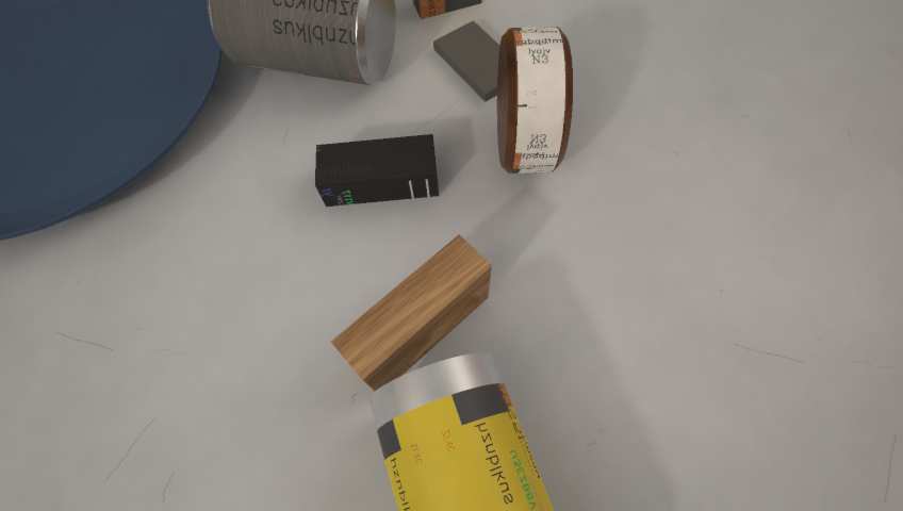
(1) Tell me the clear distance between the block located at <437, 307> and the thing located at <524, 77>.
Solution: 6.0 cm.
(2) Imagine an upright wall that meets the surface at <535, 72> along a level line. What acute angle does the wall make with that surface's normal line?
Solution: 21 deg.
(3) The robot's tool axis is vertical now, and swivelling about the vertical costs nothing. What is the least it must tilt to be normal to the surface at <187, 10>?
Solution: 23 deg.
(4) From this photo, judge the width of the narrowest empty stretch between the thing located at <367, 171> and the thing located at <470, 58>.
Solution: 6.1 cm.
